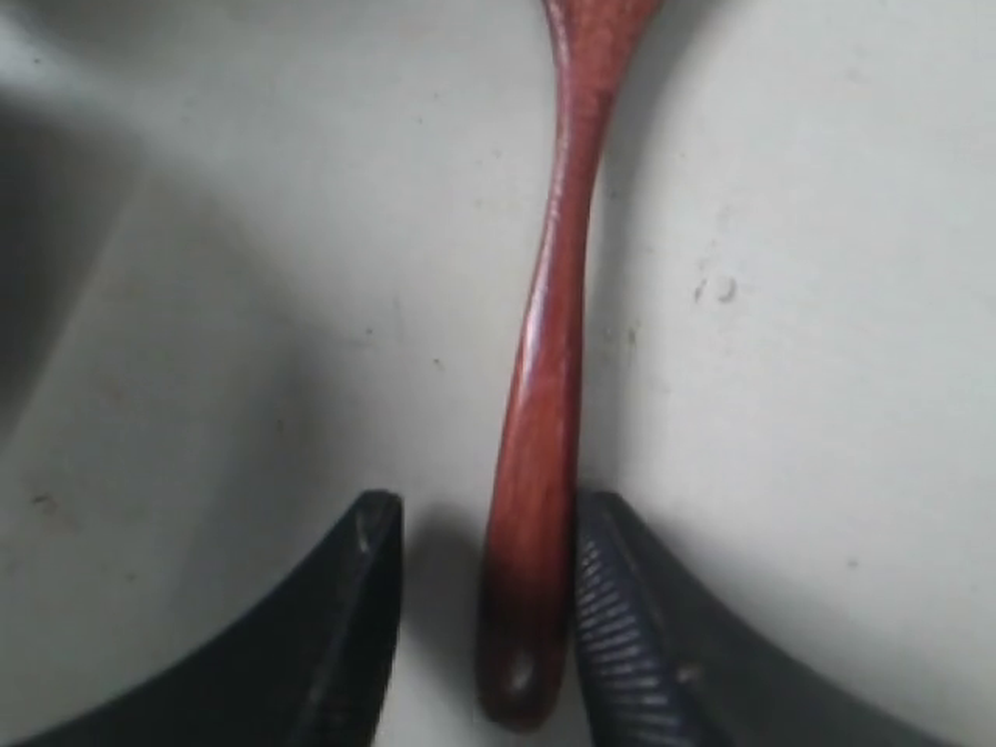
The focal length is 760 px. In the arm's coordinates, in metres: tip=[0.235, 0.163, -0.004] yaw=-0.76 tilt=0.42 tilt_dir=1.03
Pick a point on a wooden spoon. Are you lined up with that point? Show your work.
Wooden spoon: at (596, 31)
Where the gripper would land: (492, 545)
Gap right in the picture ≈ 0.014 m
Gap up in the picture ≈ 0.084 m
Picture right, in the arm's axes = (cos(yaw), sin(yaw)) = (cos(-0.76), sin(-0.76)) = (0.725, -0.689)
Picture up, in the arm's axes = (-sin(yaw), cos(yaw)) = (0.689, 0.725)
Move = gap right × picture right + gap up × picture up = 0.014 × (0.725, -0.689) + 0.084 × (0.689, 0.725) = (0.068, 0.051) m
Target = tip + move = (0.235, 0.163) + (0.068, 0.051) = (0.303, 0.214) m
Length of the move = √(0.068² + 0.051²) = 0.085 m
Lined up (within 0.02 m)? 0.085 ≥ 0.02, so no
